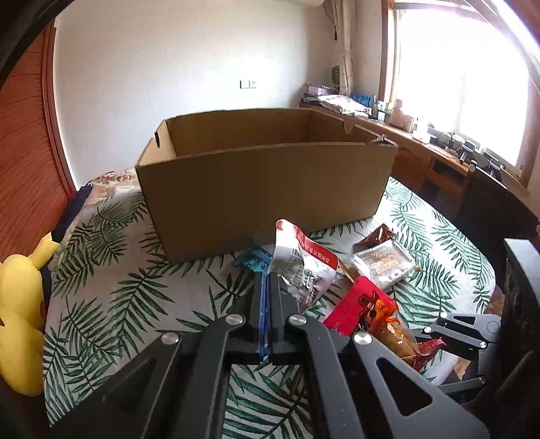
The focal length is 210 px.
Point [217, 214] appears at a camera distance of 19.0 cm.
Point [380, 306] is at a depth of 13.3 cm.
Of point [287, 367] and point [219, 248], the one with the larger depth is point [219, 248].
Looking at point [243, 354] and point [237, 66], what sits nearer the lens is point [243, 354].
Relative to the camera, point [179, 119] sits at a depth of 30.7 cm.
